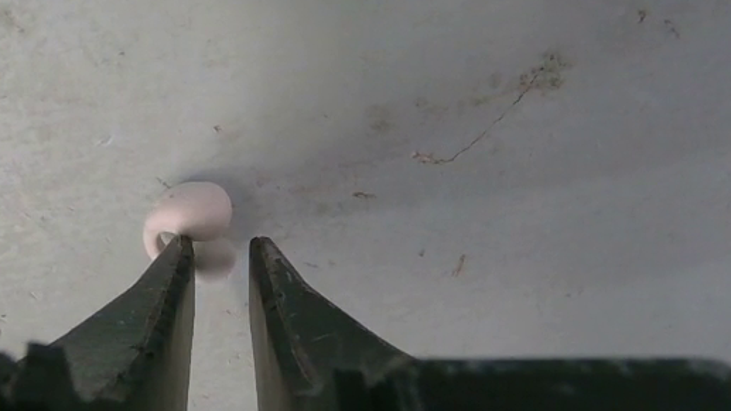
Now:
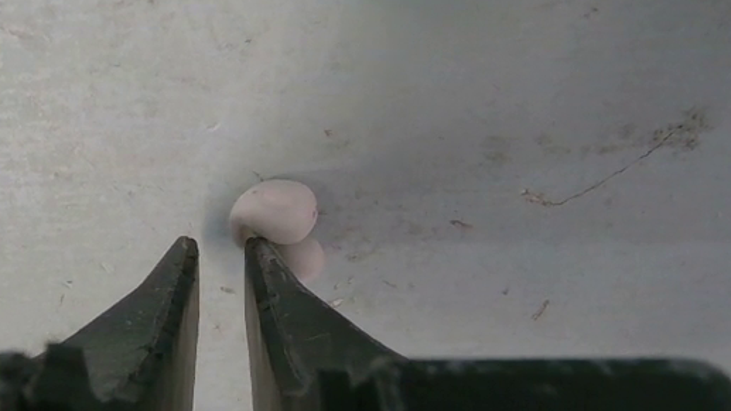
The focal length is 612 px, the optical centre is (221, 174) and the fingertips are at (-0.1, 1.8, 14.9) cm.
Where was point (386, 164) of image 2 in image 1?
[280, 150]
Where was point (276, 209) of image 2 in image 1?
[194, 210]
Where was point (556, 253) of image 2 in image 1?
[459, 208]
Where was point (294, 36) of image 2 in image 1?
[164, 41]
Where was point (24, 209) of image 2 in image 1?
out of view
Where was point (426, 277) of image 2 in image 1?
[344, 252]
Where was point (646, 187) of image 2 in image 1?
[526, 130]
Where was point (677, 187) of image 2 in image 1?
[554, 125]
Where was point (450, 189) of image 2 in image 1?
[345, 164]
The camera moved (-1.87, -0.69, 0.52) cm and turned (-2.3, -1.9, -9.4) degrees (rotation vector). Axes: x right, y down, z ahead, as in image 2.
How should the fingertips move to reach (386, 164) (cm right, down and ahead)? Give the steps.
Match in image 1: (280, 150)
Lens distortion: small
With the camera's turn undone = (280, 150) rotated by (2.3, 1.9, 9.4) degrees = (306, 137)
Shift in x = 306 − 386 = -80 px
Pixels from centre = 306 − 221 = 85 px
Depth = (focal length × move right − pixels from centre × move ahead) / shift = (612 × (-1.87) − 85 × 0.52) / (-80) = (-1144.44 − 44.2) / (-80) = -1188.64 / (-80) = 14.9 cm
Right of the camera = (x − centre x) × depth / focal length = (386 − 221) × 14.9 / 612 = 4.0 cm
Down from the camera = (y − centre y) × depth / focal length = (164 − 174) × 14.9 / 612 = -0.2 cm
From the fingertips = (right, down, depth) − fingertips = (4.0, -0.2, 14.9) − (-0.1, 1.8, 14.9) = (4.1, -2.0, 0.0) cm
Would closing now pinch that exact spot? maybe
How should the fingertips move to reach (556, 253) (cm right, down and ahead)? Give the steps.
Match in image 1: (459, 208)
Lens distortion: small
With the camera's turn undone = (459, 208) rotated by (2.3, 1.9, 9.4) degrees = (475, 224)
Shift in x = 475 − 556 = -81 px
Pixels from centre = 475 − 221 = 254 px
Depth = (focal length × move right − pixels from centre × move ahead) / shift = (612 × (-1.87) − 254 × 0.52) / (-81) = (-1144.44 − 132.08) / (-81) = -1276.52 / (-81) = 15.8 cm
Right of the camera = (x − centre x) × depth / focal length = (556 − 221) × 15.8 / 612 = 8.6 cm
Down from the camera = (y − centre y) × depth / focal length = (253 − 174) × 15.8 / 612 = 2.0 cm
From the fingertips = (right, down, depth) − fingertips = (8.6, 2.0, 15.8) − (-0.1, 1.8, 14.9) = (8.7, 0.2, 0.9) cm
Would closing now pinch that exact spot? no
